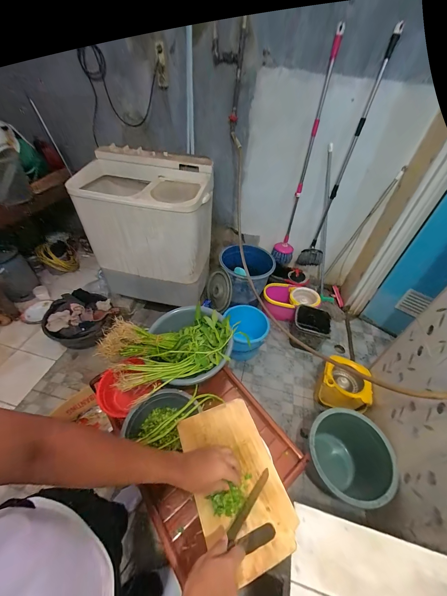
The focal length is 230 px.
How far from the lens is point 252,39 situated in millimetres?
1477

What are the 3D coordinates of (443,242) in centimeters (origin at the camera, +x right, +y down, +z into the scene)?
(131.9, -33.3, 139.7)

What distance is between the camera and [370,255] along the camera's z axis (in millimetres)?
1933

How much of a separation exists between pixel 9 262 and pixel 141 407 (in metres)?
1.42

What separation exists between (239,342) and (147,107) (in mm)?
1475

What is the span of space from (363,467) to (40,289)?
7.198 feet

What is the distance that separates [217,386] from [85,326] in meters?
1.03

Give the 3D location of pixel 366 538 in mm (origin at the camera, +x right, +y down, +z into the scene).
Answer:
(330, 555, 537)

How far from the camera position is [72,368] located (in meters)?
1.45

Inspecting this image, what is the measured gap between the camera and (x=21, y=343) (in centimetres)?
152.8

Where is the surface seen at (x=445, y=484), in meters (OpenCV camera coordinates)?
(0.705, 0.593, 0.739)

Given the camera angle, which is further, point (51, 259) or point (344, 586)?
point (51, 259)

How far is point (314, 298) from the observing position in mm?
1818

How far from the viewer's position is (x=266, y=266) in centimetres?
172.4

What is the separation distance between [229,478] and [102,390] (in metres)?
0.53

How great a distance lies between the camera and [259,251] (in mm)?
1788

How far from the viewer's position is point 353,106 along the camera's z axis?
4.590 ft

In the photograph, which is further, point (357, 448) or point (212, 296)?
point (212, 296)

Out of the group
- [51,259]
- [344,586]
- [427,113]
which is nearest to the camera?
[344,586]

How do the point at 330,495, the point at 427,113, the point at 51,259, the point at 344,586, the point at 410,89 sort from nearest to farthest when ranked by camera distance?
the point at 344,586 < the point at 330,495 < the point at 410,89 < the point at 427,113 < the point at 51,259

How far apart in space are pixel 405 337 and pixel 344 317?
0.87 m

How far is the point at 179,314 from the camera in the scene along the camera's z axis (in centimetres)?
92.4

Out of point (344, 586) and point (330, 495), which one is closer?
point (344, 586)
